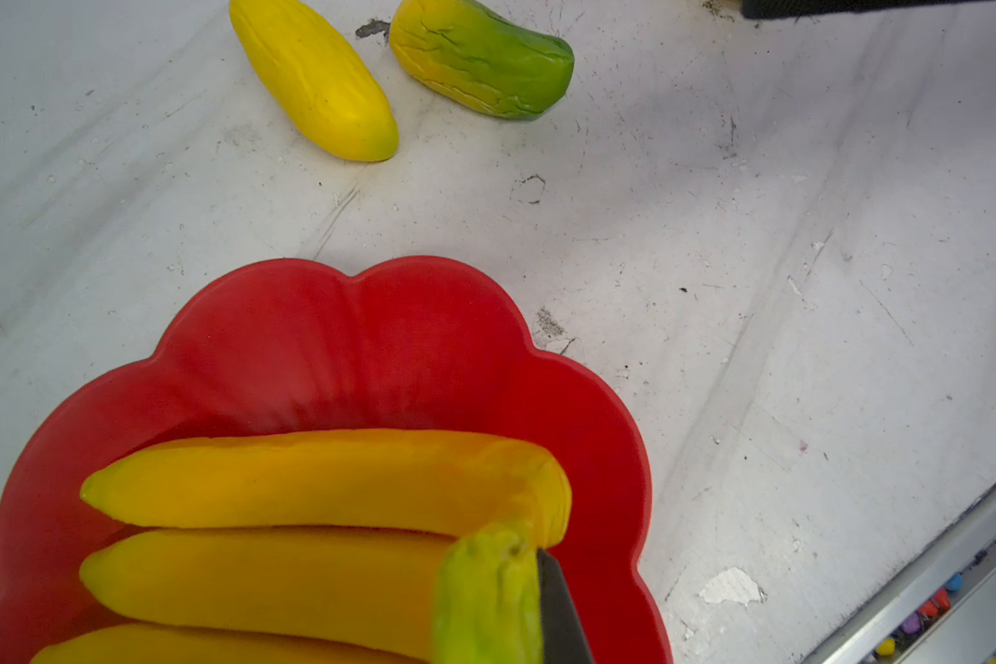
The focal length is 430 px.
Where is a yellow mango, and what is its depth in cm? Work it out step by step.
Pixel: (308, 65)
Opposite edges: (277, 100), (350, 44)
Apparent span = √((350 − 277)² + (100 − 44)²) = 92 px
Actual span ≈ 5.2 cm
Distance = focal length × actual span ÷ apparent span = 430 × 5.2 ÷ 92 = 24.3 cm
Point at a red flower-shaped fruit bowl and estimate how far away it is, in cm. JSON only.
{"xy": [296, 345], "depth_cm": 20.5}
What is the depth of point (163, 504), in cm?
15.8
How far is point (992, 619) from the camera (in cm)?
20.4
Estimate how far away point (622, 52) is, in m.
0.313
